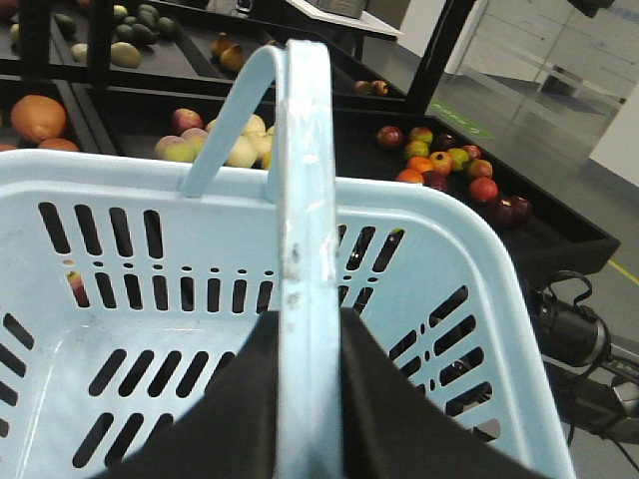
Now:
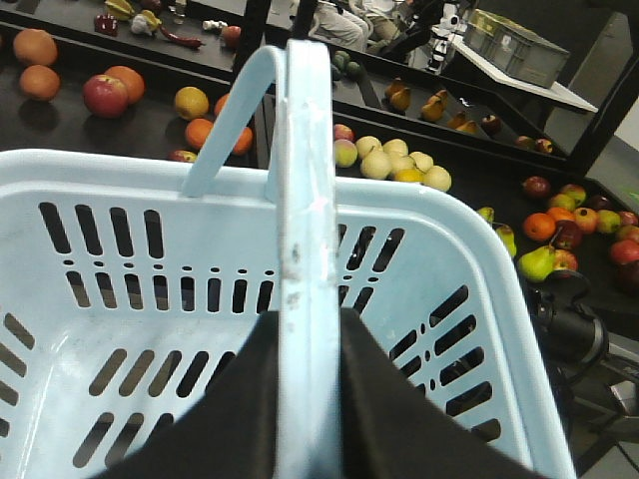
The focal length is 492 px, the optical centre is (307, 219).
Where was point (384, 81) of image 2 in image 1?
[204, 35]
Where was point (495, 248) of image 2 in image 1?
moved
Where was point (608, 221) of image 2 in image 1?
[458, 158]
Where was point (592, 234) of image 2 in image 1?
[449, 174]
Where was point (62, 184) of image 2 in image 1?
moved
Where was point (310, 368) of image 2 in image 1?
moved
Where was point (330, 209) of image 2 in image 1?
moved
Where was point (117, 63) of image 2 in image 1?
out of view
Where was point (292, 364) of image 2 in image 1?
moved
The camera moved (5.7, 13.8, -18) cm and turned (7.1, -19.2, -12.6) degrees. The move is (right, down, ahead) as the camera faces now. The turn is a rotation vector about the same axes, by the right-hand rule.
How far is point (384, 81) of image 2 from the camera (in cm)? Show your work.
Same point in image 1: (204, 35)
Lens distortion: small
With the camera's turn undone = (204, 35) rotated by (-7.1, 19.2, 12.6) degrees = (405, 103)
Shift in y = 103 - 81 = 22 px
Pixels from centre = 103 - 219 = -116 px
Depth = (focal length * move down - pixels from centre * move ahead) / shift = (492 * 13.8 - (-116) * (-18)) / 22 = (6789.6 - 2088) / 22 = 4701.6 / 22 = 213.7 cm
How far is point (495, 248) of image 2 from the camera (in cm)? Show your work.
Same point in image 1: it moved, so can't triangulate
Depth ≈ 23.8 cm
